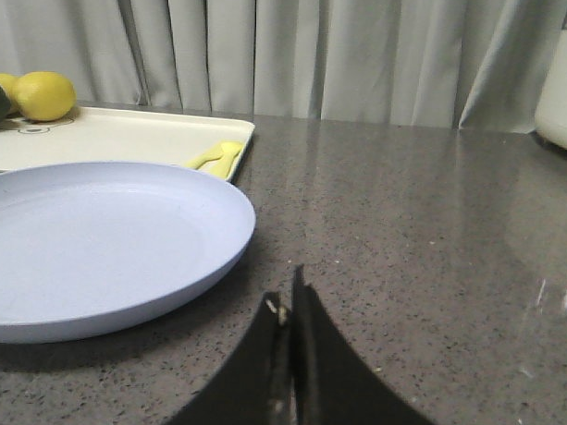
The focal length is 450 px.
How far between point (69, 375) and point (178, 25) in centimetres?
62.3

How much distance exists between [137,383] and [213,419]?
174 millimetres

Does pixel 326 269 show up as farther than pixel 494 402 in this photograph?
Yes

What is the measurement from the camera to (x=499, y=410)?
21.8cm

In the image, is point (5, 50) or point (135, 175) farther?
point (5, 50)

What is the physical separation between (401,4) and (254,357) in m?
0.71

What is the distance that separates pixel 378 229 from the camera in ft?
1.26

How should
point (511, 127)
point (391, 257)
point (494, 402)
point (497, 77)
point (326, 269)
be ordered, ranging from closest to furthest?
point (494, 402)
point (326, 269)
point (391, 257)
point (497, 77)
point (511, 127)

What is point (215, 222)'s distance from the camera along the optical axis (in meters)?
0.35

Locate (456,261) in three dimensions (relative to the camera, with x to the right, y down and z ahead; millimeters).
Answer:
(129, 37, 344)

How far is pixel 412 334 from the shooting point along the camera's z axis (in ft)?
0.87

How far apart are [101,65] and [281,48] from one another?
0.30 m

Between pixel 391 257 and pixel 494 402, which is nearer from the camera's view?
pixel 494 402

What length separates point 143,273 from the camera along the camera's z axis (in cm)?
29.8

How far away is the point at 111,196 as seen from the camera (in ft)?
1.28

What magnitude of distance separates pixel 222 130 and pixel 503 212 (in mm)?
371

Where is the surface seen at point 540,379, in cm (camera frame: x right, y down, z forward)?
(13.2, 8.5, 23.8)

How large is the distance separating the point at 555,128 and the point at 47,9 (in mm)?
766

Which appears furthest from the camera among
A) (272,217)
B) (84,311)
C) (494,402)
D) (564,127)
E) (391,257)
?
(564,127)

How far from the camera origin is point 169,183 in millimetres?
397

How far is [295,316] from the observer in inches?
3.85

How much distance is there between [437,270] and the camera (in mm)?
331

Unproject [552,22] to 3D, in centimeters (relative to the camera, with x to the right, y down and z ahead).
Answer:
(38.8, -27.4, 65.6)
